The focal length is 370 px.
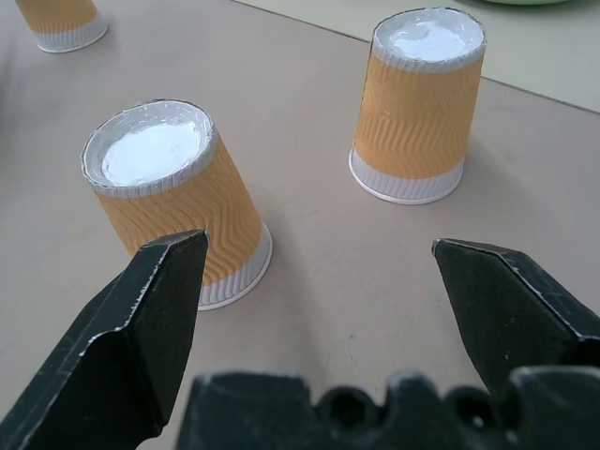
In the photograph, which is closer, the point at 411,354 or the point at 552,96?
the point at 411,354

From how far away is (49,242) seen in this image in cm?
22.9

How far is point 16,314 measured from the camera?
0.657ft

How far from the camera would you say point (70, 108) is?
32.1cm

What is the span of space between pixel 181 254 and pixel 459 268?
6.6 cm

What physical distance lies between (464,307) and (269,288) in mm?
126

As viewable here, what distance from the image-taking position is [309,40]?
14.35 inches

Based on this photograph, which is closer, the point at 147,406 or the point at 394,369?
the point at 147,406

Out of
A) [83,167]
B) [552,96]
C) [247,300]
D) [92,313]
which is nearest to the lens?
[92,313]

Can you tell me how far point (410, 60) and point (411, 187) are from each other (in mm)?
72

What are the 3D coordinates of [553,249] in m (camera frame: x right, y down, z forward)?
(0.140, 0.015, 0.197)

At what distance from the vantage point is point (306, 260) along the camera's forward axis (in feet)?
0.69

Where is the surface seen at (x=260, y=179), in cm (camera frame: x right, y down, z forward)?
(-2.3, -2.9, 25.2)

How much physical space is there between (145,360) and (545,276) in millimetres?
75

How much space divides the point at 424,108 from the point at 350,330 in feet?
0.37

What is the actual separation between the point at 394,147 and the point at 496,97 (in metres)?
0.14

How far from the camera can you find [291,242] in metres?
0.22

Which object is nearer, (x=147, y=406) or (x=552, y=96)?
(x=147, y=406)

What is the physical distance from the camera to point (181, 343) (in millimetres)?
77

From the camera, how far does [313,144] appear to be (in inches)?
10.60

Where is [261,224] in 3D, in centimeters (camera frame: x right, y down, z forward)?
(-1.8, 0.2, 20.7)

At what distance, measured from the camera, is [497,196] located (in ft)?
0.73

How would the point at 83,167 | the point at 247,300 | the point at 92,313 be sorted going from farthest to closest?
the point at 247,300 > the point at 83,167 > the point at 92,313
